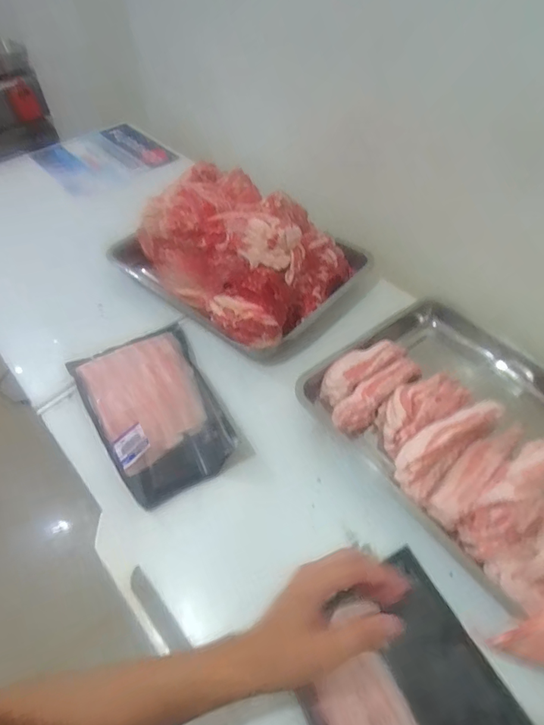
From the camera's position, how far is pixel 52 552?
6.916ft

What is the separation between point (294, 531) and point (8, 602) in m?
2.059

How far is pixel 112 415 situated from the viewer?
657mm

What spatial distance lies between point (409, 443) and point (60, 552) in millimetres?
2059

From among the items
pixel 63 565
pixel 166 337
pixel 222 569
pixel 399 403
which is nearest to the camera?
pixel 222 569

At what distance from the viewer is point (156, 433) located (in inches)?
25.82

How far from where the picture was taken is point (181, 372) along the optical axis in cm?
71.3

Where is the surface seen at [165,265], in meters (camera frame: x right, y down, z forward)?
(-0.205, -0.187, 0.851)

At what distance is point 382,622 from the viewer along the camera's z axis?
0.357 m

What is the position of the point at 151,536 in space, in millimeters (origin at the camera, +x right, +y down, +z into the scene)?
(-160, 230, 583)

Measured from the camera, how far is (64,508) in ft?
6.991

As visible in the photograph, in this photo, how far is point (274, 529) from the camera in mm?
588

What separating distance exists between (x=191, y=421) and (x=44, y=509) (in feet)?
6.386

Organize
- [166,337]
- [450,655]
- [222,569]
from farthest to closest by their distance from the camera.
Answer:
[166,337] > [222,569] > [450,655]

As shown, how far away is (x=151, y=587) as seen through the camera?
557mm

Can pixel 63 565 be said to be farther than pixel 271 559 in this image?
Yes

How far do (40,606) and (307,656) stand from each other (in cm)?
211.2

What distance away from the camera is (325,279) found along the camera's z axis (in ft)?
2.601

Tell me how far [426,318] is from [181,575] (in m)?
0.571

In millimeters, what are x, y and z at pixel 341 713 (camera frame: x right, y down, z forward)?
(72, 364, 456)

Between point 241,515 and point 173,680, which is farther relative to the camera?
point 241,515

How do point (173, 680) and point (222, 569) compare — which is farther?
point (222, 569)

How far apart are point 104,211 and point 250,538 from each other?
113.9 centimetres
